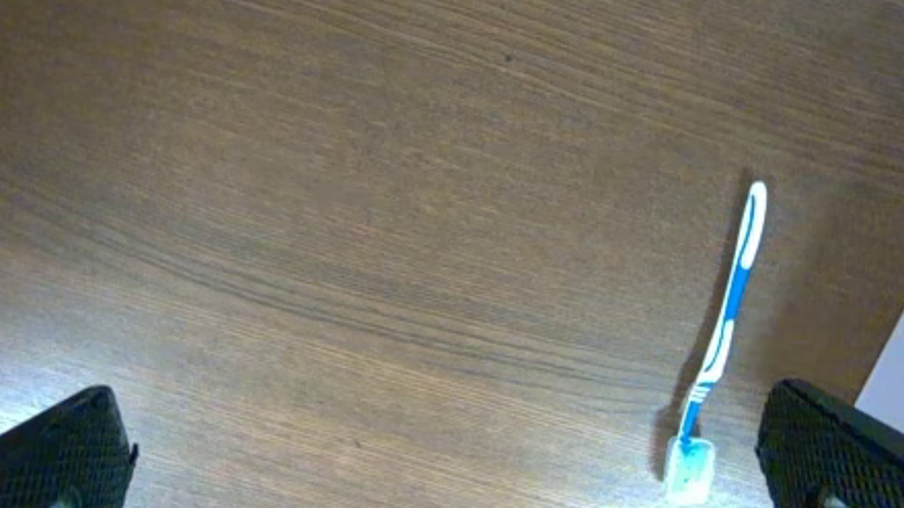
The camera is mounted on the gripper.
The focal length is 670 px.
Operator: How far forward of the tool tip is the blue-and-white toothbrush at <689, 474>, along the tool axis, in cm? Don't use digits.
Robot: Twenty-one centimetres
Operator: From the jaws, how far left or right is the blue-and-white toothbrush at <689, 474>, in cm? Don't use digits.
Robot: Right by fourteen centimetres
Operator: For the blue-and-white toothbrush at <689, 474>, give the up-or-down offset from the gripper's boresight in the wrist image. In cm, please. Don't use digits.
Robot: Down by twenty-five centimetres
